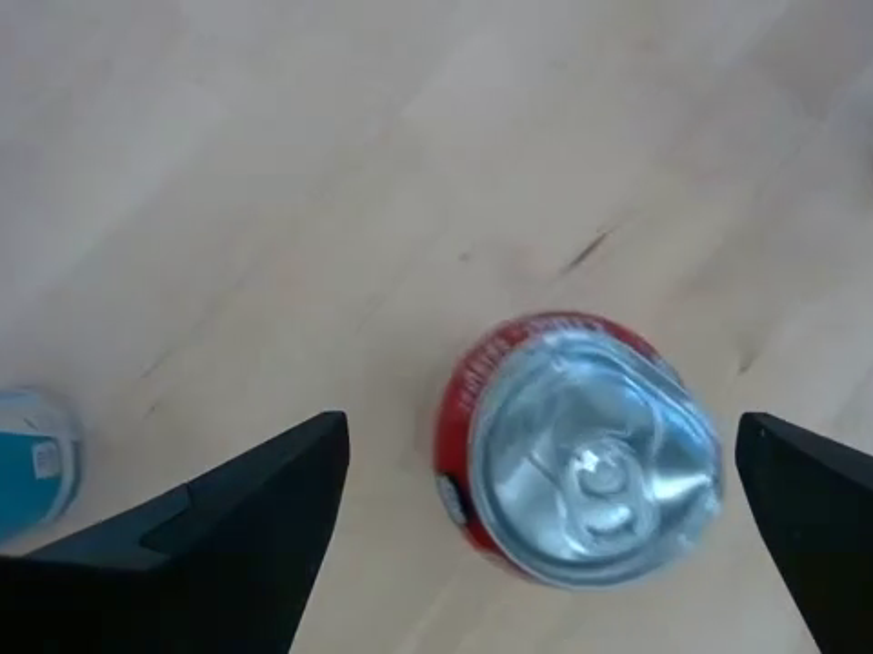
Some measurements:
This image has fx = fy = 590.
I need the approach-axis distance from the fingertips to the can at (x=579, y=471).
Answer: 0.7 centimetres.
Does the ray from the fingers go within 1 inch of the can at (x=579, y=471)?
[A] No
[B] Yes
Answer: B
